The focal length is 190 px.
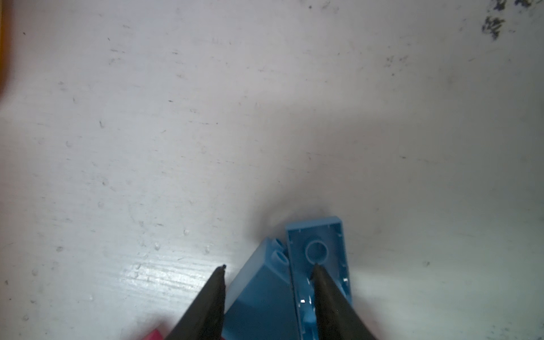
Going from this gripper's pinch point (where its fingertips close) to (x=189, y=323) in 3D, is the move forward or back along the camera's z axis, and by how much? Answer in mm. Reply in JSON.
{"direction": "back", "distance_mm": 33}

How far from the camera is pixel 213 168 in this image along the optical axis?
0.116 meters

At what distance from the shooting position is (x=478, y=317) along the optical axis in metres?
0.119

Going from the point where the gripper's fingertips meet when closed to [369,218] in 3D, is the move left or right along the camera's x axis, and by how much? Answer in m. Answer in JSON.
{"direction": "right", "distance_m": 0.061}

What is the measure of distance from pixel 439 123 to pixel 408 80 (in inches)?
1.22

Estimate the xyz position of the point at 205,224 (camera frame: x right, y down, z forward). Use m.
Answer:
(-0.040, 0.033, 0.118)

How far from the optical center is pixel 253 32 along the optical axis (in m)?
0.114

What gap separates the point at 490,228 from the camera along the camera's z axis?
0.117 meters

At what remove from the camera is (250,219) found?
11.8cm

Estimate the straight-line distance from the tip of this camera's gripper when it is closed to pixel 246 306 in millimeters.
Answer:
16

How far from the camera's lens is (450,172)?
0.116m

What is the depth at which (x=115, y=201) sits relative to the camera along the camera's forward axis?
0.117 meters

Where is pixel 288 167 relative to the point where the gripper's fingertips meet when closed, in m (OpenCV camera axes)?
(0.011, -0.051, 0.022)

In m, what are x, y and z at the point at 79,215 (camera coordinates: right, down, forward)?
(-0.118, 0.028, 0.118)

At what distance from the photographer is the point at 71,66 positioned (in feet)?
0.378

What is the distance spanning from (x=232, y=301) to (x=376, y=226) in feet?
0.302

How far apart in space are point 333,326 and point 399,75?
5.04 inches

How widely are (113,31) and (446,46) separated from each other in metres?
0.201

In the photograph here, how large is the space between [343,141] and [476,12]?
0.107 meters

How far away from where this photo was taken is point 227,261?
0.119m

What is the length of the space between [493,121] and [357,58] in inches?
3.53

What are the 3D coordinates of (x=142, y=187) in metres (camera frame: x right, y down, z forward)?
(-0.078, 0.011, 0.117)
